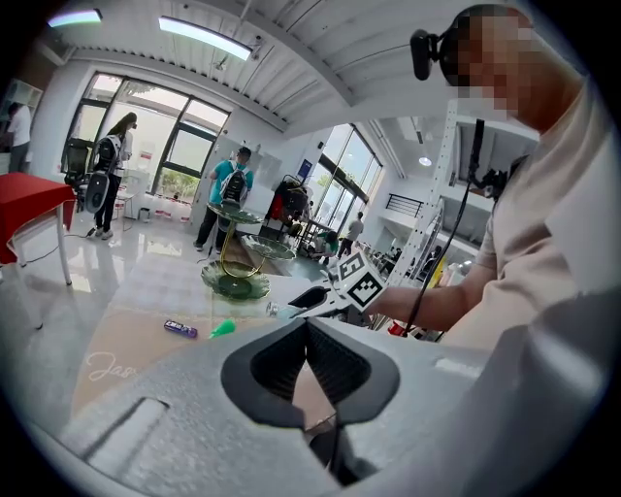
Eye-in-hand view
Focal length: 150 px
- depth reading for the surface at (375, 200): 18.5 feet
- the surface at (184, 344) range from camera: 0.8 feet
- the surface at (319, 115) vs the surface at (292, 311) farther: the surface at (319, 115)
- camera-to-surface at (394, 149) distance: 14.9 feet
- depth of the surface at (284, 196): 10.3 feet
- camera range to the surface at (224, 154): 7.1 feet
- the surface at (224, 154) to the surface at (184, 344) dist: 9.6 feet
